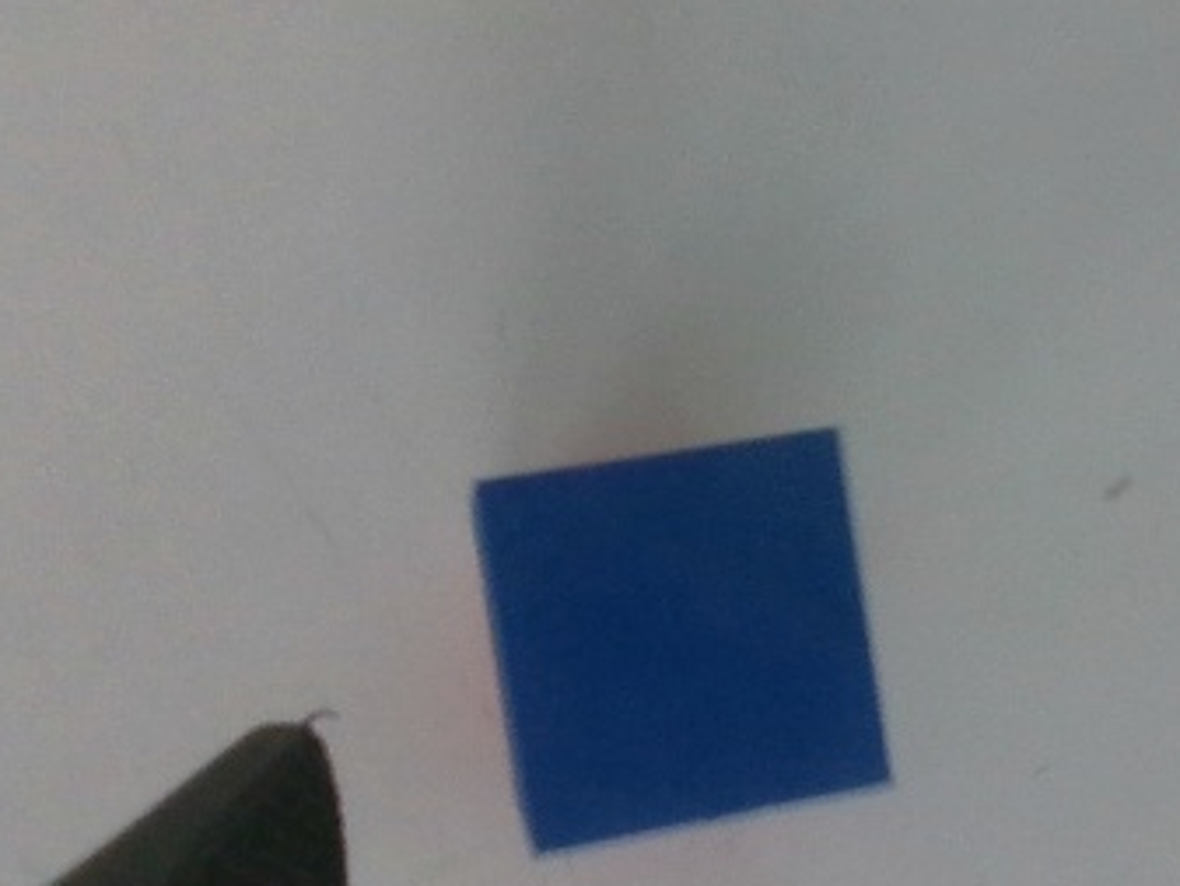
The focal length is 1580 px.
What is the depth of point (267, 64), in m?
0.338
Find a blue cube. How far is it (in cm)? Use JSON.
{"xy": [688, 635], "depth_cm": 21.2}
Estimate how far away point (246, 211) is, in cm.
33.6
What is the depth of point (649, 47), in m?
0.354
